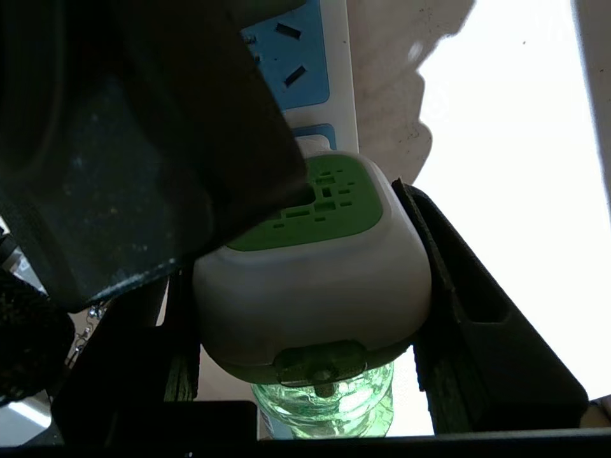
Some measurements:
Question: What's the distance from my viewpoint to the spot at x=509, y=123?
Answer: Its depth is about 19 cm.

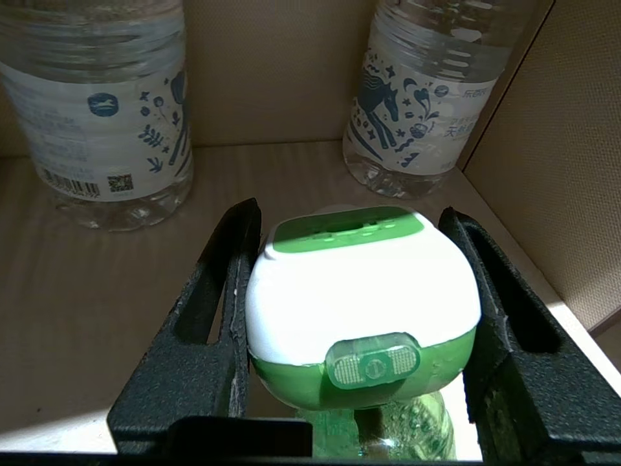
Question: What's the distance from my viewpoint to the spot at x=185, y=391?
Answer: Its depth is about 8 cm.

